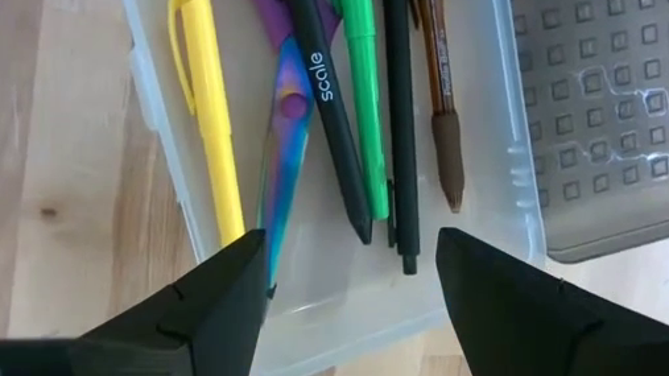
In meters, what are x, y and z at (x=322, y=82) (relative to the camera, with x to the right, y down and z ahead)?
(-0.005, -0.040, 0.162)

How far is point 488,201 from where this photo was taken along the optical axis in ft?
0.689

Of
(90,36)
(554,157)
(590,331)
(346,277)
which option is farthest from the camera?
(554,157)

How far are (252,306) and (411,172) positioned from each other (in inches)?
4.66

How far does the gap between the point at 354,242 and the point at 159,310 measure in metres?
0.134

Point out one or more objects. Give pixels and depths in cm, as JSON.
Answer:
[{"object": "supply box", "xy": [491, 207], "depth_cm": 21.1}]

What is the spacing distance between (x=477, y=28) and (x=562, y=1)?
0.162ft

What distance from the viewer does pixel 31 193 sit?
0.497ft

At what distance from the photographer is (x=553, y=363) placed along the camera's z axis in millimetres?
66

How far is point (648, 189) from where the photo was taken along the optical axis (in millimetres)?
239

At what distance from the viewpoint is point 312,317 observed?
19.1 cm

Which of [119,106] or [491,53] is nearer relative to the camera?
[119,106]

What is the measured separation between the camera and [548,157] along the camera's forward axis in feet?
0.706

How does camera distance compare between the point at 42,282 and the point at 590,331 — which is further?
the point at 42,282

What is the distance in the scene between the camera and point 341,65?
0.574ft

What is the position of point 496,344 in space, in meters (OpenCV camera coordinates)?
(0.031, 0.030, 0.082)

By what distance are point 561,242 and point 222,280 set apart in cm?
20.3

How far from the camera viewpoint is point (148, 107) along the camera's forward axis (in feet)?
0.526
